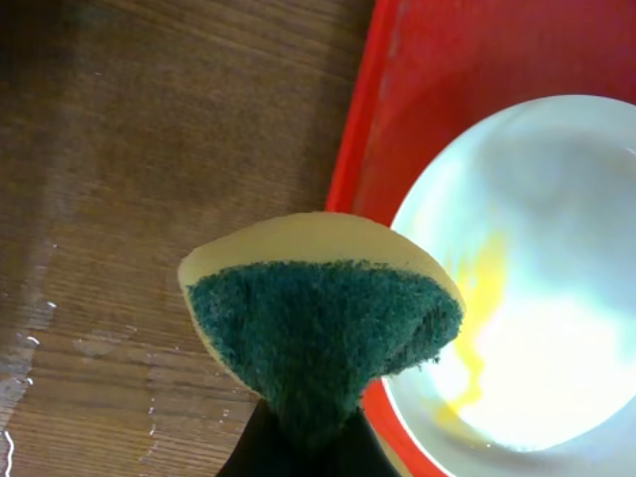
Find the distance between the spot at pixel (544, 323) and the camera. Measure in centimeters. It's roughly 22.1 centimeters from the lens.
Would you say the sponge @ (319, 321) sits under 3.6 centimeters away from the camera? no
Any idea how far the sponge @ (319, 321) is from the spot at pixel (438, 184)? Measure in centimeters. I get 15.2 centimeters.
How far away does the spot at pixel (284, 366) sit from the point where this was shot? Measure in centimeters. Its depth is about 7.1 centimeters.
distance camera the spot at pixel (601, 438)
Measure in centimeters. Roughly 22.6 centimeters.
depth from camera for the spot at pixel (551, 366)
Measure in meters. 0.222 meters from the camera.
